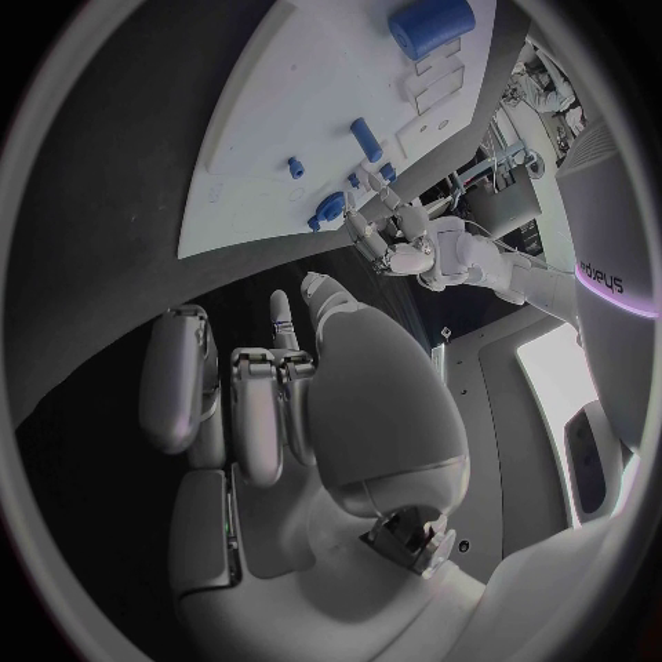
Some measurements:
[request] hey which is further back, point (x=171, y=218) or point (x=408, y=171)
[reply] Point (x=408, y=171) is deeper.
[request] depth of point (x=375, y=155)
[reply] Around 138 millimeters.
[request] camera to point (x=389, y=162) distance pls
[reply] Somewhere near 254 millimeters.
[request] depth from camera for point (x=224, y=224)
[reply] Maybe 174 millimeters.
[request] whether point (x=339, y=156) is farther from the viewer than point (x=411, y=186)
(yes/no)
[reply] no
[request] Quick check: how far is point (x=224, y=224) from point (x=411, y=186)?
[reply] Around 534 millimeters.
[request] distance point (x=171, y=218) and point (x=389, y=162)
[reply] That's roughly 317 millimeters.
